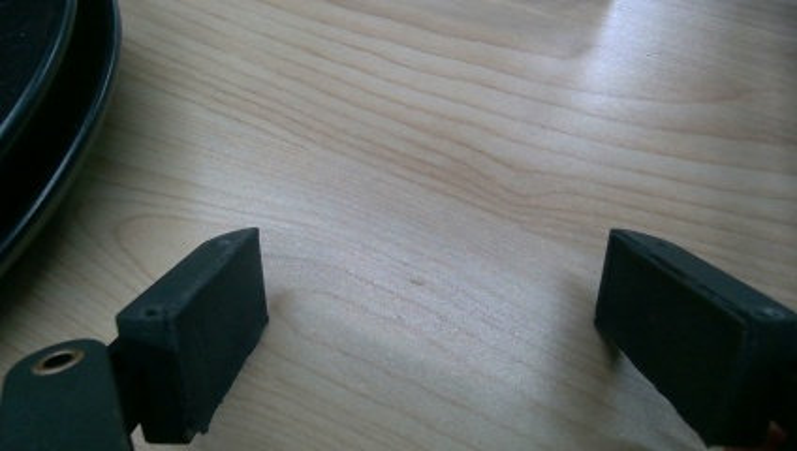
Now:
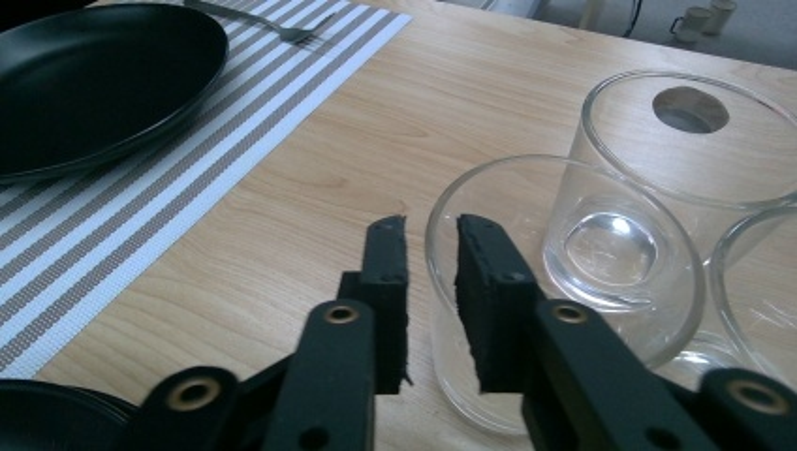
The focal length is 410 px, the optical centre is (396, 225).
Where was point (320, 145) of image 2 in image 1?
out of view
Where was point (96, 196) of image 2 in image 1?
out of view
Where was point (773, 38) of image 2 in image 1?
out of view
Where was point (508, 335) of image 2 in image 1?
on the gripper
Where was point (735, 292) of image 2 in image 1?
out of view
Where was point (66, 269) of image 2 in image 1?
out of view
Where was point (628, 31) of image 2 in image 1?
out of view
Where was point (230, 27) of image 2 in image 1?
out of view
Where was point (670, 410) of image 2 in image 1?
on the gripper
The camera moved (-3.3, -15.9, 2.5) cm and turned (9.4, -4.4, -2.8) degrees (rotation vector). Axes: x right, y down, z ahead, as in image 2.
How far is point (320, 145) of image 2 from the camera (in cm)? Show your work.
Match in image 1: out of view, so can't triangulate
Depth ≈ 26.8 cm
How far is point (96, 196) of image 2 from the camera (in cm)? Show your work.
Match in image 1: out of view, so can't triangulate
Depth ≈ 24.7 cm
